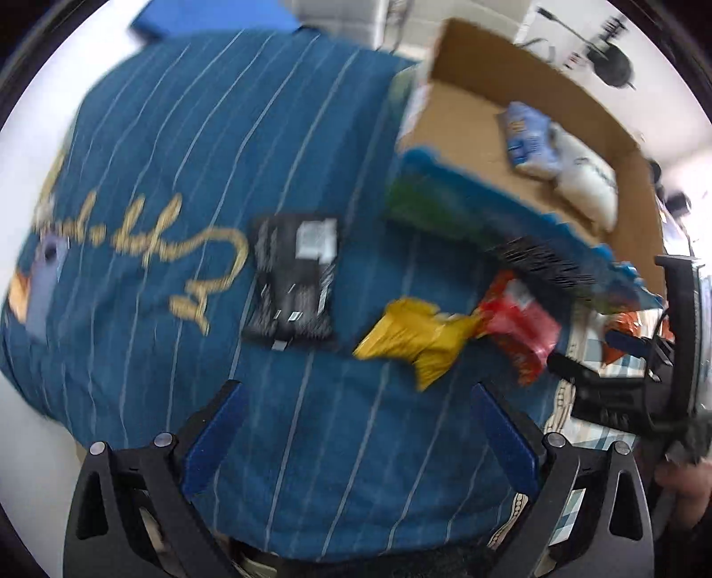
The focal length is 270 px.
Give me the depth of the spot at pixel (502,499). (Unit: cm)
23.1 cm

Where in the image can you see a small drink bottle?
not in frame

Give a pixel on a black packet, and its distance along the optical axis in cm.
(292,278), 23.0 cm

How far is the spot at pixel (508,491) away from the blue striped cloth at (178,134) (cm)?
59.4 cm

